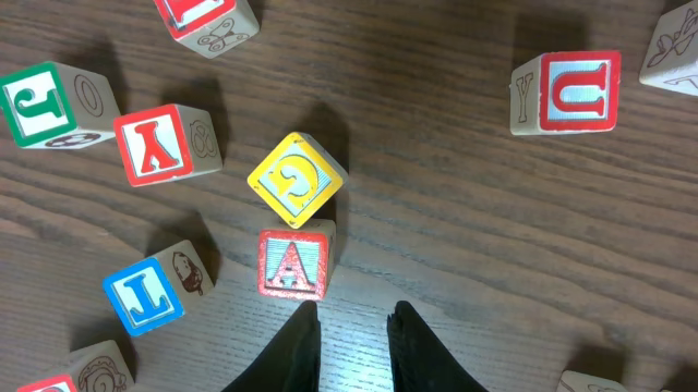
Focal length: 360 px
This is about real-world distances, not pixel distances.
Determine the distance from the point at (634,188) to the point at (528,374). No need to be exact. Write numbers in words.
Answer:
Eleven centimetres
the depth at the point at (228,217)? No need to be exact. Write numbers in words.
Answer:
Eighteen centimetres
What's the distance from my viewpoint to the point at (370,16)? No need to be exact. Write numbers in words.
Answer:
Sixteen centimetres
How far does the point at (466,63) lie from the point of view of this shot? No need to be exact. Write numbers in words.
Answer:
Sixteen centimetres
